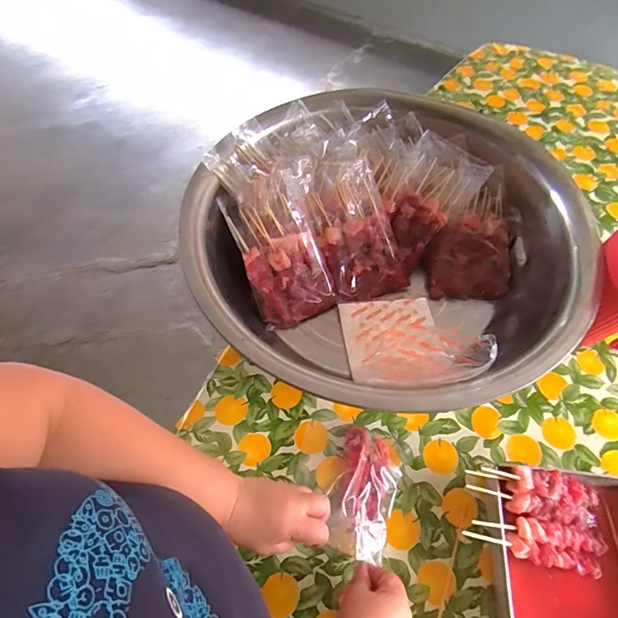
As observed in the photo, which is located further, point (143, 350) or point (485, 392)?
point (143, 350)

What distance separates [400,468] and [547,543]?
7.41 inches

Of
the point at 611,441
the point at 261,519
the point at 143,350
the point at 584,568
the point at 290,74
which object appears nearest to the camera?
the point at 261,519

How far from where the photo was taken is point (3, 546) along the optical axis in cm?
17.9

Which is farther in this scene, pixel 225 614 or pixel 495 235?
pixel 495 235

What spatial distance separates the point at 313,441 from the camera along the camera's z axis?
596 mm

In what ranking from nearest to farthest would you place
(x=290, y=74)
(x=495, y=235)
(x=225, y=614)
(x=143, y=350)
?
(x=225, y=614) < (x=495, y=235) < (x=143, y=350) < (x=290, y=74)

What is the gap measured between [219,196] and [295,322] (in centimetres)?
23.7

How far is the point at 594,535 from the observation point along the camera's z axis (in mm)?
529

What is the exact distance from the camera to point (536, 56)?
1.094 metres

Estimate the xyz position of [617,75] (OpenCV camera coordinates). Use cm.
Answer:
(79.0, -59.8, 106.1)

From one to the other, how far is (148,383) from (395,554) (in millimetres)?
1076

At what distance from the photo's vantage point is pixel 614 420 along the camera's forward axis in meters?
0.615

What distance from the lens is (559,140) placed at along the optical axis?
927mm

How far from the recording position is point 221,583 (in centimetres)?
32.4

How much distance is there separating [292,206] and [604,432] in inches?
22.80

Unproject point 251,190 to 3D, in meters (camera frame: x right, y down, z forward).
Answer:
(-0.097, -0.202, 0.701)

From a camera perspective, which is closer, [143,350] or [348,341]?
[348,341]

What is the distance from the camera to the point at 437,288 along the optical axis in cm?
70.9

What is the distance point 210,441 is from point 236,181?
1.349ft

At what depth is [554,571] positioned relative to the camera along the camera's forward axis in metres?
0.513

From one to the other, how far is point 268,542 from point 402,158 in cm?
63.3

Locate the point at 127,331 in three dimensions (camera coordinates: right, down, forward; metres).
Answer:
(-0.635, 0.077, 1.446)
